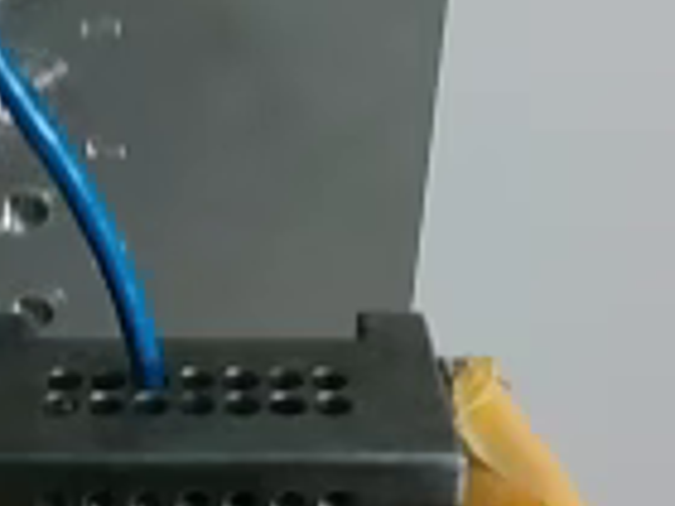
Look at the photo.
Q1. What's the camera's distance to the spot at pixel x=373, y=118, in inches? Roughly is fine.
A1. Roughly 8 inches

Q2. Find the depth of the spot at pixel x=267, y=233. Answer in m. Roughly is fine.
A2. Roughly 0.22 metres

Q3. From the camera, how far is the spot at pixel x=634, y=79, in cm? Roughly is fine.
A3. Roughly 100 centimetres

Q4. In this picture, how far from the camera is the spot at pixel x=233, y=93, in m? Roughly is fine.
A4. Roughly 0.21 metres

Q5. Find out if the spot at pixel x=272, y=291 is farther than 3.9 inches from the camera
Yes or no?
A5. Yes

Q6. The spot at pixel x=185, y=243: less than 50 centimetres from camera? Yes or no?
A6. Yes

